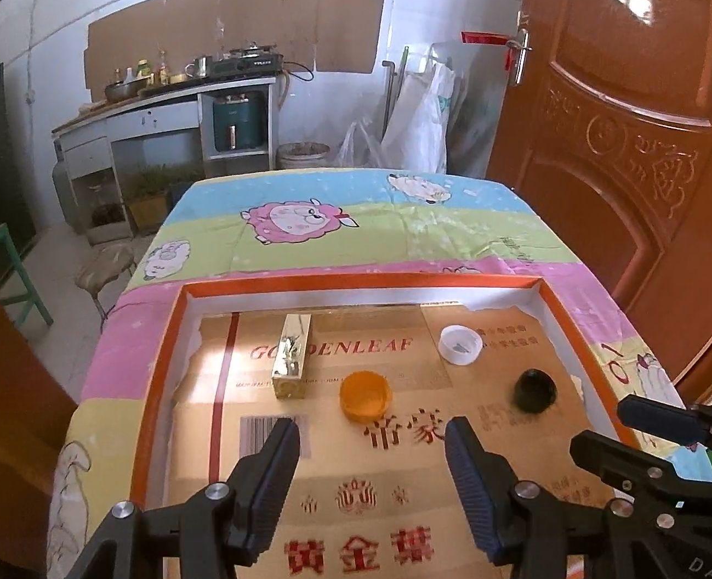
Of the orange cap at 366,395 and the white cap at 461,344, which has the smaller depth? the orange cap
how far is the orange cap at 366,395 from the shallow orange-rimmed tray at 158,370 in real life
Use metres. 0.130 metres
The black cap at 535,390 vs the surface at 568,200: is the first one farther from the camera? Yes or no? no
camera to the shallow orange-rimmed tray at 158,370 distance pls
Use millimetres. 177 millimetres
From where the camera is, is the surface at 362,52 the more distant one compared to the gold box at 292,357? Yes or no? yes
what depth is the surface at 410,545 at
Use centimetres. 13.3 centimetres
